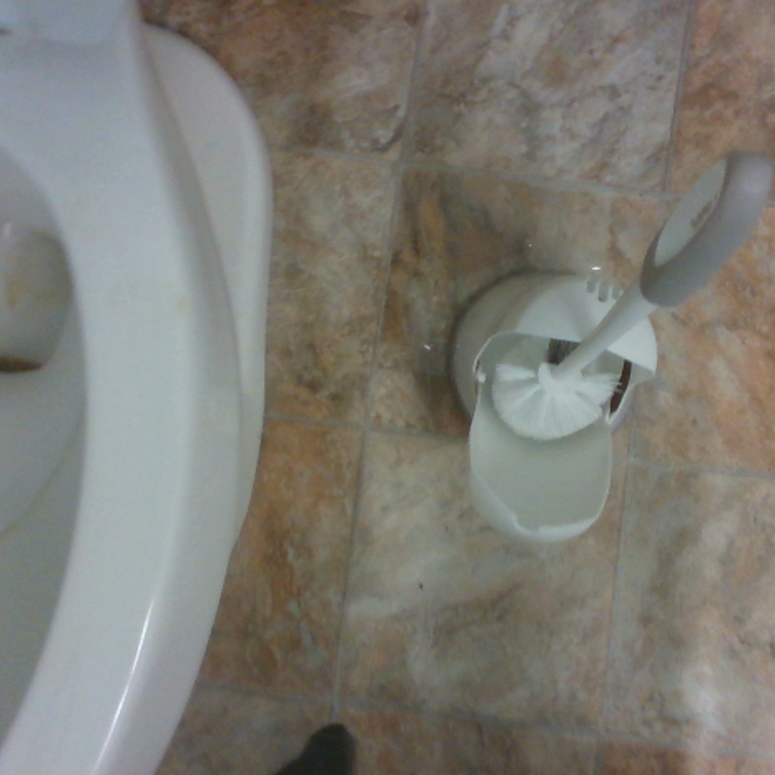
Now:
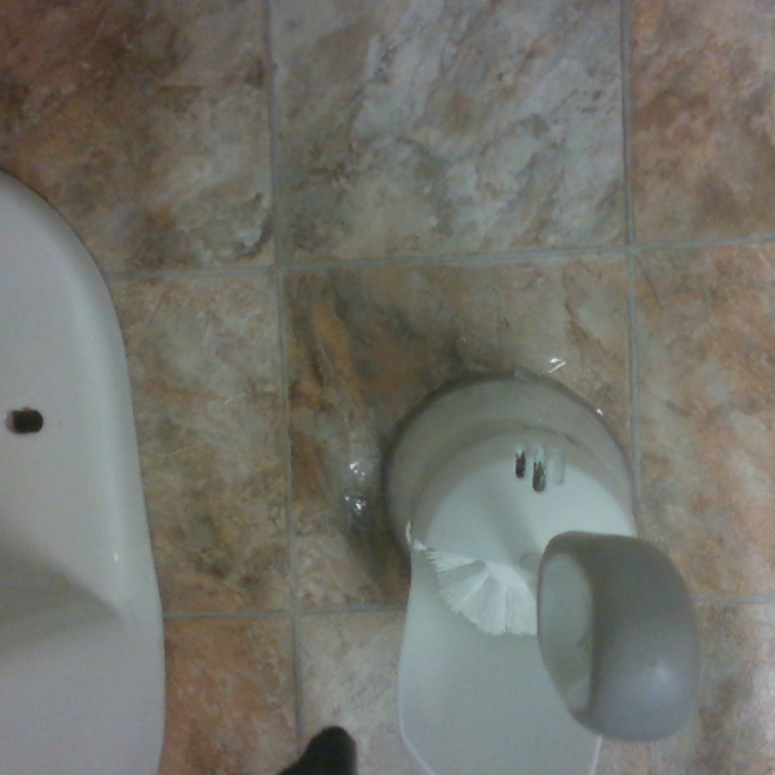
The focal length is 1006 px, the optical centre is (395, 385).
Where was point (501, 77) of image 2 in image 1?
[592, 52]
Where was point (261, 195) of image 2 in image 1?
[399, 106]
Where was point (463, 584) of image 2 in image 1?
[519, 391]
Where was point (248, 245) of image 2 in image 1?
[382, 142]
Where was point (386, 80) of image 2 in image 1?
[508, 38]
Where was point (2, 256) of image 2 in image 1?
[197, 113]
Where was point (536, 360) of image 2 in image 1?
[581, 266]
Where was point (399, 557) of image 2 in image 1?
[453, 399]
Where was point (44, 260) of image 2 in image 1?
[228, 122]
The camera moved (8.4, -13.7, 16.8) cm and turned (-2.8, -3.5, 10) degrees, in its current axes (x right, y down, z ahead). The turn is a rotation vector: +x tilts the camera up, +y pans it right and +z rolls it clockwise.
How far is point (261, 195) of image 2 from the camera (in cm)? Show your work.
Same point in image 1: (399, 106)
Lens distortion: small
Corrected for the turn = (399, 106) rotated by (2.8, 3.5, -10) degrees = (407, 51)
Parallax in x = 407 − 261 = 146 px
Pixels from centre = 407 − 395 = 12 px
Depth = (focal length × move right − pixels from centre × move ahead) ÷ parallax = (1006 × 8.4 − 12 × 16.8) ÷ 146 = (8450.4 − 201.6) ÷ 146 = 8248.8 ÷ 146 = 56.5 cm
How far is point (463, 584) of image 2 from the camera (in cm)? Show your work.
Same point in image 1: (519, 391)
Lens distortion: small
Corrected for the turn = (519, 391) rotated by (2.8, 3.5, -10) degrees = (577, 315)
Parallax in y = 315 − 584 = -269 px
Pixels from centre = 315 − 385 = -70 px
Depth = (focal length × move down − pixels from centre × move ahead) ÷ parallax = (1006 × (-13.7) − (-70) × 16.8) ÷ (-269) = (-13782.2 − (-1176)) ÷ (-269) = -12606.2 ÷ (-269) = 46.9 cm
